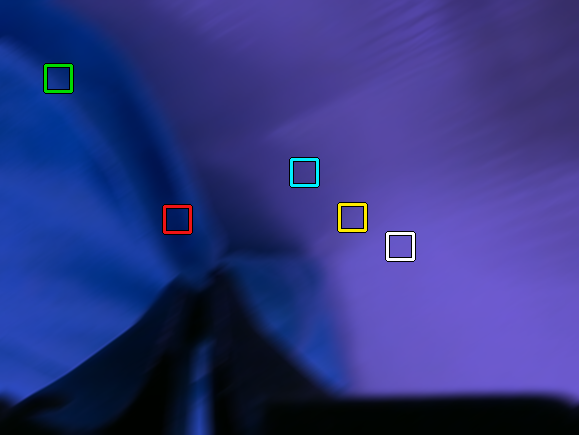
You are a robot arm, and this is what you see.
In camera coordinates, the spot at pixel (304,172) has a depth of 17.0 centimetres.
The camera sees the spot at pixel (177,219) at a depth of 15.9 centimetres.
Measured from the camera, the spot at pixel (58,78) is 14.0 centimetres away.
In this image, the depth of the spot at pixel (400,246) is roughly 18.7 centimetres.
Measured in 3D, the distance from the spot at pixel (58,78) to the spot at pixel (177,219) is 4.6 centimetres.
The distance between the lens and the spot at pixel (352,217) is 18.0 centimetres.
